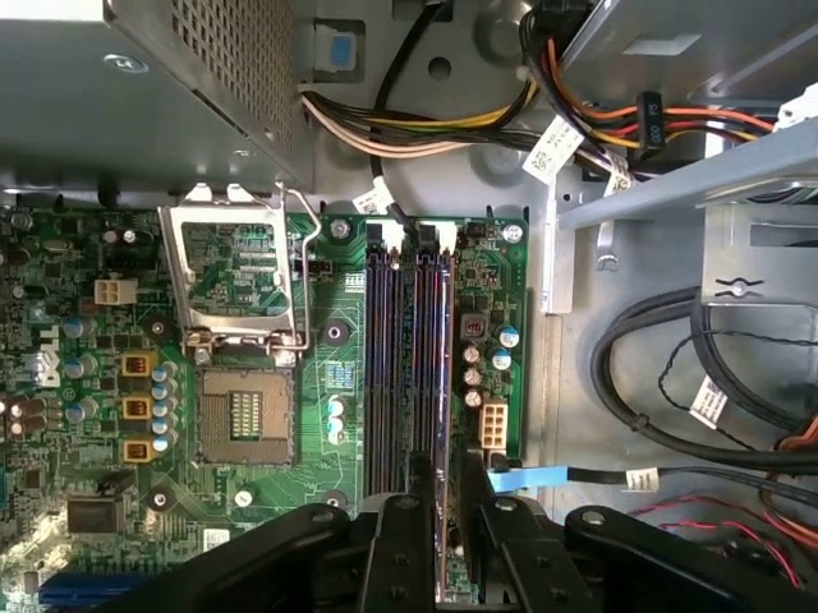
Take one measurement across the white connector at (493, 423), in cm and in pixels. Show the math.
True size ≈ 2.0 cm
Edges: (493, 402), (493, 451)
Size in pixels = 451 − 402 = 49 px
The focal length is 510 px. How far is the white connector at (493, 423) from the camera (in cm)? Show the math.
Distance = focal length × true size ÷ size in pixels = 510 × 2.0 ÷ 49 = 20.8 cm
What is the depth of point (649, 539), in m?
0.095
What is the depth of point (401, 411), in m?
0.212
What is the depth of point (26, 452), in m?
0.216
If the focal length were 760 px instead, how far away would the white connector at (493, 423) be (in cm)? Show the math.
Distance = focal length × true size ÷ size in pixels = 760 × 2.0 ÷ 49 = 31.0 cm
